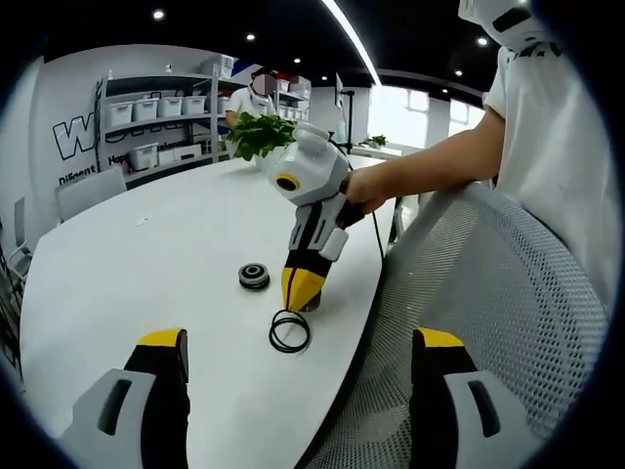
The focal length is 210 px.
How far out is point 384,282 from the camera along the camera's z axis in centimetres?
30.2

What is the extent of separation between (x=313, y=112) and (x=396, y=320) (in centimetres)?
598.2

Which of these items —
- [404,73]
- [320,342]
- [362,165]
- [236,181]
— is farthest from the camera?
[404,73]

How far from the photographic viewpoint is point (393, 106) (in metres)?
4.187

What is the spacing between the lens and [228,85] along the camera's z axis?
2.155 metres

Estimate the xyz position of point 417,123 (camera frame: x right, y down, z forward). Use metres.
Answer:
(2.747, -2.892, 4.107)

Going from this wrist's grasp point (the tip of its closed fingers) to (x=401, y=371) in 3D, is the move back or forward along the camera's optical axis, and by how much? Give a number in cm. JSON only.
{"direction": "forward", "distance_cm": 3.0}

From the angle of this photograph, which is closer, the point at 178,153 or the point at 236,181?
the point at 236,181

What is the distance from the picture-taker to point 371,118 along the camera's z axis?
4577 mm

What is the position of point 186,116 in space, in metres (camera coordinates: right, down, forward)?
(-1.354, -1.343, 1.700)

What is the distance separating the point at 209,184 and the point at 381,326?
81.1 centimetres

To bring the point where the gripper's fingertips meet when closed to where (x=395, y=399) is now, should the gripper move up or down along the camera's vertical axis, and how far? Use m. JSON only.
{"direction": "down", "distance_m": 0.077}

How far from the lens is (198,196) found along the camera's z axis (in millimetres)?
620

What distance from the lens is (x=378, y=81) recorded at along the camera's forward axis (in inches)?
155.43

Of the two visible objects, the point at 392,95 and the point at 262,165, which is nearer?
the point at 262,165

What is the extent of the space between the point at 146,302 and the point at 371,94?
233.29 inches

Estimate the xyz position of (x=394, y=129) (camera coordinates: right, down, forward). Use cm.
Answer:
(218.8, -278.5, 444.9)

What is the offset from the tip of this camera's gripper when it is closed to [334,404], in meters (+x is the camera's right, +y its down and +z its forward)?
(0.020, 0.091, 0.026)

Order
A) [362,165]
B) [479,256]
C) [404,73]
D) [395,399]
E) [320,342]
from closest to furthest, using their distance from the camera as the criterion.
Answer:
[395,399] → [479,256] → [320,342] → [362,165] → [404,73]

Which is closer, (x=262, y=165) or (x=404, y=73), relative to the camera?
(x=262, y=165)

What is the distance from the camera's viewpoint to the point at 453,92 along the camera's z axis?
3.184m

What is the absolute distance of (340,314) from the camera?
0.789 feet

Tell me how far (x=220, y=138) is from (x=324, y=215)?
2.812m

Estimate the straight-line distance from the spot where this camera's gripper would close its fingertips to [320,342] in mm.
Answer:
104

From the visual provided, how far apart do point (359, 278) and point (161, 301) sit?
29.4cm

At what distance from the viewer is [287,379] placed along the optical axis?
6.40 inches

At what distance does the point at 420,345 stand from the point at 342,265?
246 mm
